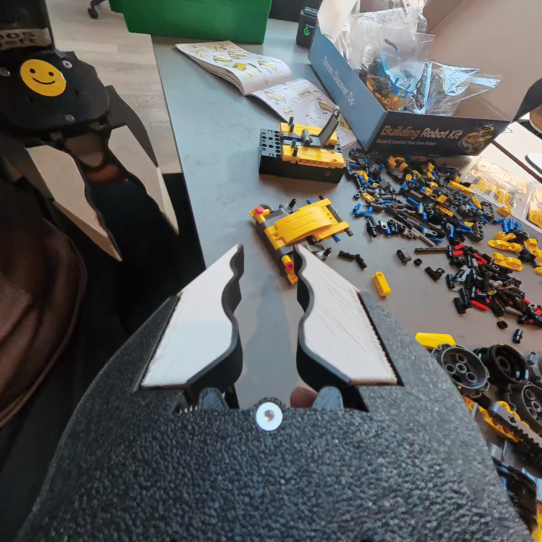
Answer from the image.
Distance, the point at (96, 226) to the point at (63, 418), in metres? Answer in JSON.
Answer: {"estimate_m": 0.170}
Distance, the point at (171, 152) to the point at (96, 29), in metres? Answer in JSON.
Answer: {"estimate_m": 1.775}
Distance, the point at (262, 52) to the point at (461, 286), in metres? Answer in JSON.
Answer: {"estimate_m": 0.570}
Which is nearer in depth, the point at (63, 418) or the point at (262, 52)? Answer in JSON.
Answer: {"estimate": "point at (63, 418)"}
